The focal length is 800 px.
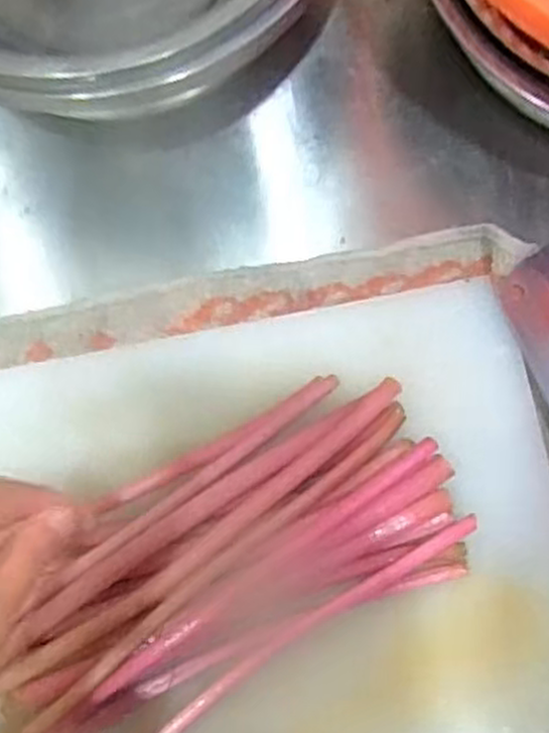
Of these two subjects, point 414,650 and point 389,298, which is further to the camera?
point 389,298

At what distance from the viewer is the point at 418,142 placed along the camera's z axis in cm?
63.8

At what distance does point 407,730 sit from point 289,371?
0.845 ft

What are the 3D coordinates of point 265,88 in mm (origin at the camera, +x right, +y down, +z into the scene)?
(-5, -197, 646)

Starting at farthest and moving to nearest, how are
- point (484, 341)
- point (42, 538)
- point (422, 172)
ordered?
point (422, 172), point (484, 341), point (42, 538)

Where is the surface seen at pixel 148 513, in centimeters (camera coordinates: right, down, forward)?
(-7.9, 9.5, 49.9)

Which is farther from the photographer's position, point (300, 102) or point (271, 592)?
point (300, 102)

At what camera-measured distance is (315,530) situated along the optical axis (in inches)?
19.21

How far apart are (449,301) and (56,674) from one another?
0.362m

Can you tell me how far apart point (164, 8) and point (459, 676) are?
493 millimetres

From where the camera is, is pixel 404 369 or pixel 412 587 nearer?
pixel 412 587

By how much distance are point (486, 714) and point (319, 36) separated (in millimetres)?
497

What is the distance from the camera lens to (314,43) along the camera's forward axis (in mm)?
646

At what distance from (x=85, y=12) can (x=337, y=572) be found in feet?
1.378

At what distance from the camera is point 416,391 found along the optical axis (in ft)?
1.831

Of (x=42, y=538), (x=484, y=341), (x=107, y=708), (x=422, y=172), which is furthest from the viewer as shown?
(x=422, y=172)

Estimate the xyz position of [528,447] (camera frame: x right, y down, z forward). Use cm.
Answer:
(17.2, 5.6, 53.1)

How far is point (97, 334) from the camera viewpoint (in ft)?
1.919

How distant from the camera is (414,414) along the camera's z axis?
1.799 ft

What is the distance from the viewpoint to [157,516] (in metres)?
0.498

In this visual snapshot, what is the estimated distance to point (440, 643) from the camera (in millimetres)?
478

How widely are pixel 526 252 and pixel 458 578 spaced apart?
0.744 feet

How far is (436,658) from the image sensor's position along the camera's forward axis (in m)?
0.476
